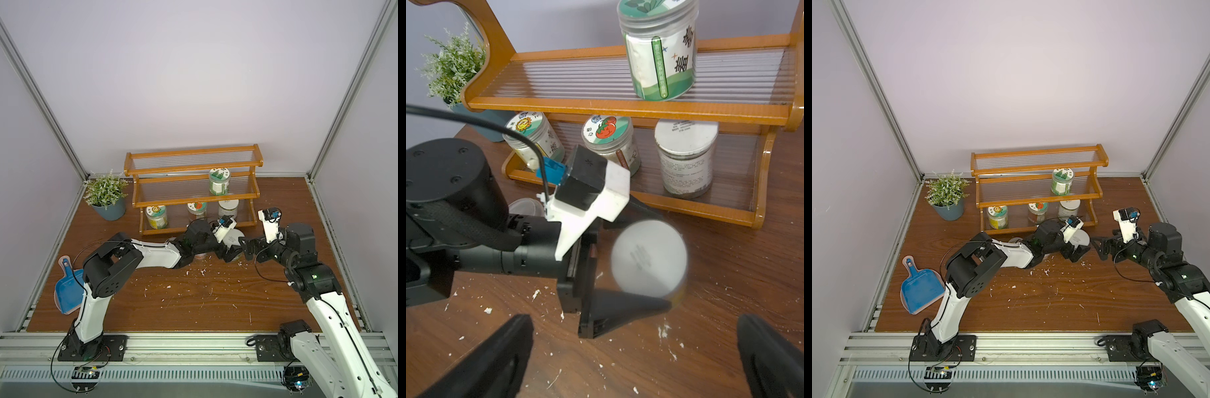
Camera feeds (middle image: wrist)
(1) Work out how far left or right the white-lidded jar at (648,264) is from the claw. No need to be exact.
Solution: 1 in to the right
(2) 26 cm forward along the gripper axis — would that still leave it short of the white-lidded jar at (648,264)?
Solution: no
